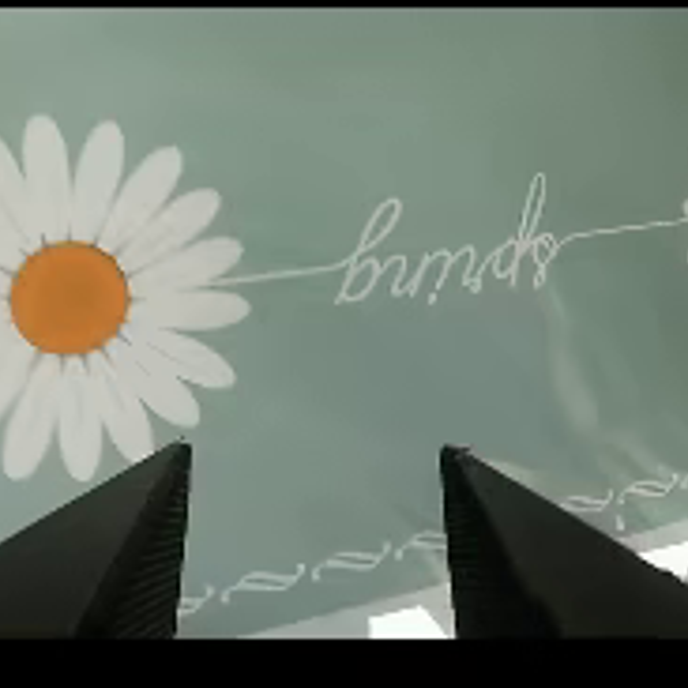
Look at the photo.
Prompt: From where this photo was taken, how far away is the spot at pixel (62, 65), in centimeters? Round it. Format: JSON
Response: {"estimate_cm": 29}

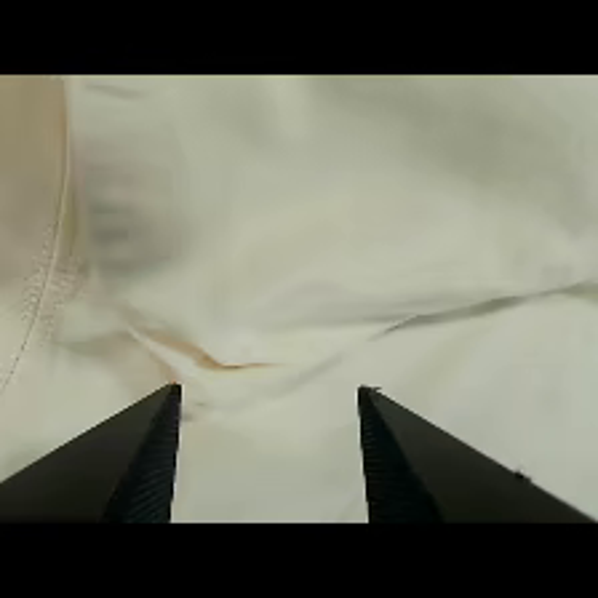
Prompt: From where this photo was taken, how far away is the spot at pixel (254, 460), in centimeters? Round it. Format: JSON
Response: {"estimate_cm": 26}

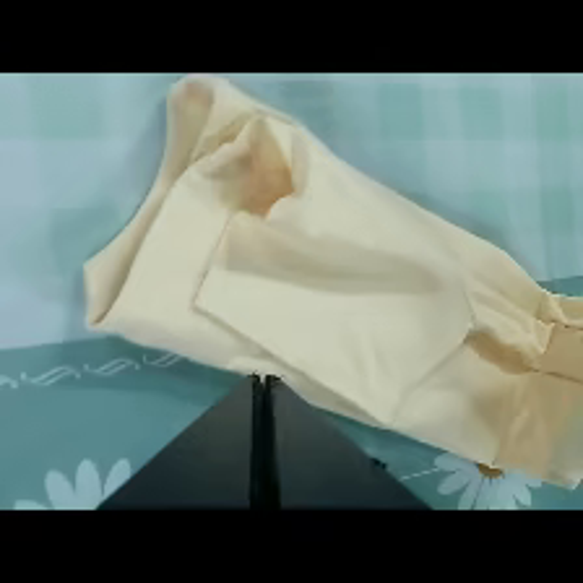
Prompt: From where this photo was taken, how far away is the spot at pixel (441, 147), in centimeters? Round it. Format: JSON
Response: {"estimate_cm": 47}

